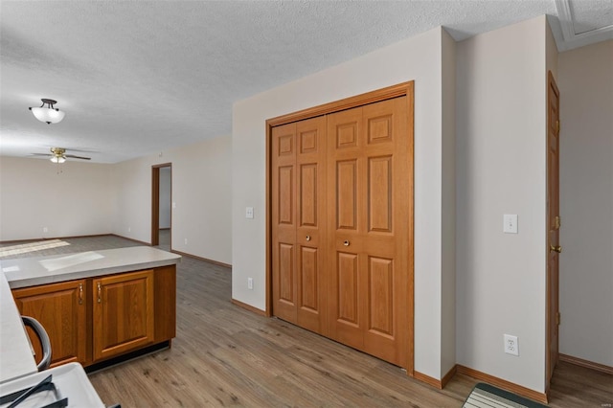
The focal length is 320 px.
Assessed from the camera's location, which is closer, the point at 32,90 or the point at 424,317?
the point at 424,317

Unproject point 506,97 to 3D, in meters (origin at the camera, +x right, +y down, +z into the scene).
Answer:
(1.37, -0.73, 2.19)

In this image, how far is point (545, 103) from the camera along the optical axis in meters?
2.04

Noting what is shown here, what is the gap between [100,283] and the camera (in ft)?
7.35

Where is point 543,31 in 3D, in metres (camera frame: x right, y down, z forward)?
(1.51, -1.10, 2.05)

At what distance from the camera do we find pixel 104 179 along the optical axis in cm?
1030

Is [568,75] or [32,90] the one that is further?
[32,90]

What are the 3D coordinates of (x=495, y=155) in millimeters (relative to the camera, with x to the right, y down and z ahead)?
(1318, -337, 2232)

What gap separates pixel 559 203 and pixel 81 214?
1157cm

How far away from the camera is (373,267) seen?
2.57 metres

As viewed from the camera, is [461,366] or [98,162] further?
[98,162]

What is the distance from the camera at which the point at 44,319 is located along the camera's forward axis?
202 centimetres

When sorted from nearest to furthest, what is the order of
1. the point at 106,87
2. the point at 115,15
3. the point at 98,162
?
the point at 115,15 → the point at 106,87 → the point at 98,162

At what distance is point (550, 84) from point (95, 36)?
10.4 ft

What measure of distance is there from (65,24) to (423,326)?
10.5 ft

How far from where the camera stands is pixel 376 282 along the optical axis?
8.37 feet

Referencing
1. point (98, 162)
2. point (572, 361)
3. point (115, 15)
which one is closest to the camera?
point (115, 15)

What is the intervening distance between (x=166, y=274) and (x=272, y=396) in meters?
1.25

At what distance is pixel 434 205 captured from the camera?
7.31 feet

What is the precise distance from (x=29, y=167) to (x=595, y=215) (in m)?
11.9

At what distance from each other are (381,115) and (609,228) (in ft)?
6.06

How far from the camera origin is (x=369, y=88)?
2.59m

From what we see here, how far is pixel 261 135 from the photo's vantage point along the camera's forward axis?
11.6 feet
